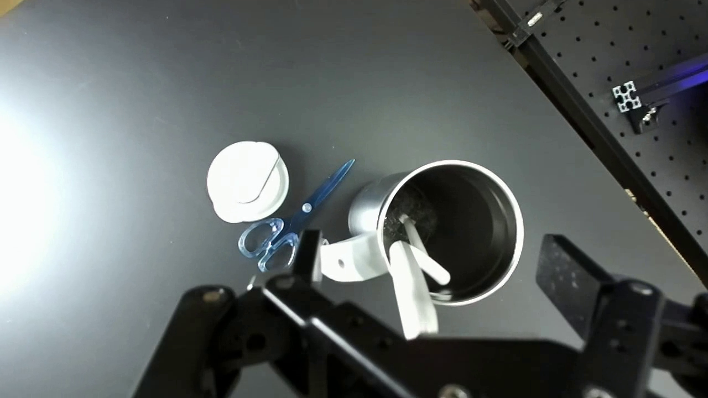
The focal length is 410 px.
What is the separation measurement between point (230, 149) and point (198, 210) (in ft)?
0.259

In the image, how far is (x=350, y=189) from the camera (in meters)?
0.466

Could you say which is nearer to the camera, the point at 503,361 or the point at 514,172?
the point at 503,361

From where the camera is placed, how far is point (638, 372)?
0.249 ft

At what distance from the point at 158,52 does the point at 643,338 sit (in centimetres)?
50.4

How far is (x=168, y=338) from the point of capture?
0.092 m

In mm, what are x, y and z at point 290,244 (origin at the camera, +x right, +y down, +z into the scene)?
(-74, 48, 457)

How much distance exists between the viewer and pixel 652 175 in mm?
488

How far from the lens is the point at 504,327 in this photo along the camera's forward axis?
0.477 metres

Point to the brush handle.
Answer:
(410, 293)

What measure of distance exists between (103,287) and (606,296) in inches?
19.11

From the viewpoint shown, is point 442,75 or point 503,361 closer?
point 503,361

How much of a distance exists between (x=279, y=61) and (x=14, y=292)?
0.385 meters

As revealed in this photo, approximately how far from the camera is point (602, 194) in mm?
486

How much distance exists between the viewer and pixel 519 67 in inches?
18.94

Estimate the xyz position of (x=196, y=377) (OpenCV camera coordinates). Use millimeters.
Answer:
(-32, 35, 80)

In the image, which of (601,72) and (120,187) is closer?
(120,187)

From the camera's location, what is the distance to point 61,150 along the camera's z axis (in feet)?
1.466
